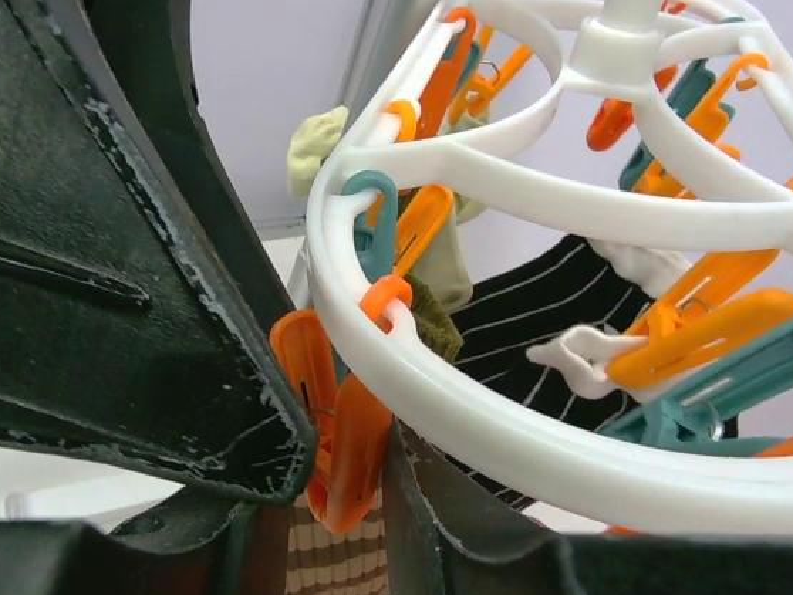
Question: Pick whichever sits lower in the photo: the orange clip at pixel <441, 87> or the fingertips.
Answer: the fingertips

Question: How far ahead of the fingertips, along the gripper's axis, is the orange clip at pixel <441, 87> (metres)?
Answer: around 0.12 metres

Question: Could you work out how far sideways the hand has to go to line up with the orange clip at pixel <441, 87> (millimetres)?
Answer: 35 millimetres right

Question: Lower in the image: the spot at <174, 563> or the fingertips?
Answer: the spot at <174, 563>

